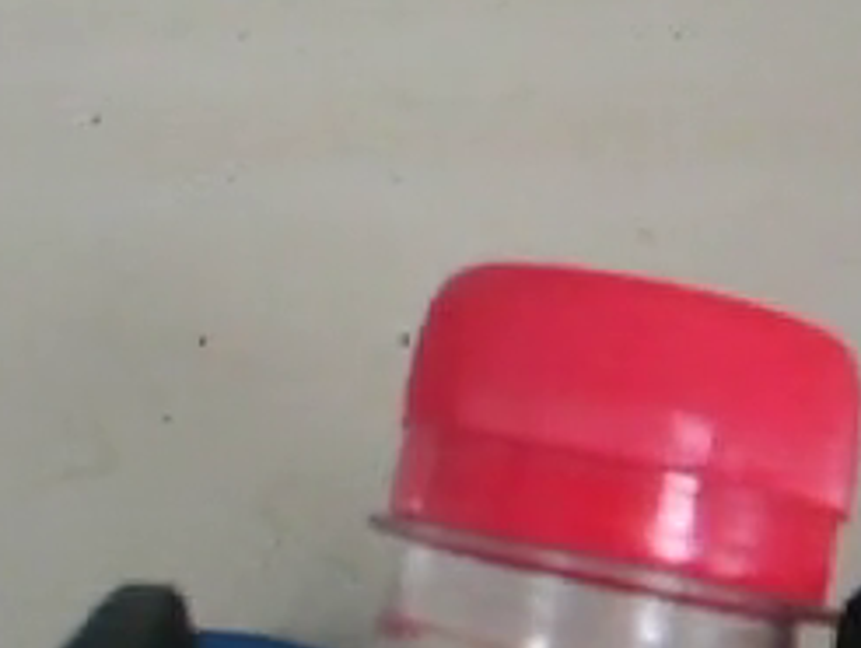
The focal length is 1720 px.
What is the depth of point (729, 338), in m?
0.098
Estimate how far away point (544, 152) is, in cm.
20.4
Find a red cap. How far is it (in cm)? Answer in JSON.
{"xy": [624, 404], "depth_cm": 9.6}
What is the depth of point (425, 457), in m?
0.102
